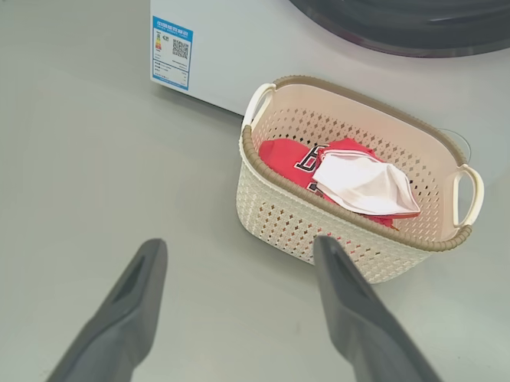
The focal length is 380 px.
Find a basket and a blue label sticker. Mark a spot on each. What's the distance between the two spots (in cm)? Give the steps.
Basket: pixel (307, 110), depth ~ 53.4 cm
Blue label sticker: pixel (171, 35), depth ~ 53.9 cm
Difference across the image ~ 22.5 cm
Depth difference = 53.9 - 53.4 = 0.5 cm
Straight-line distance = sqrt(difference across the image**2 + depth difference**2) = sqrt(22.5**2 + 0.5**2) = 22.5 cm
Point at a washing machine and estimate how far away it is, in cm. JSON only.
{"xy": [467, 14], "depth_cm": 37.8}
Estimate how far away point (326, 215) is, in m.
0.385
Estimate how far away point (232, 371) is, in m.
0.400
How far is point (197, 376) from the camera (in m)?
0.388
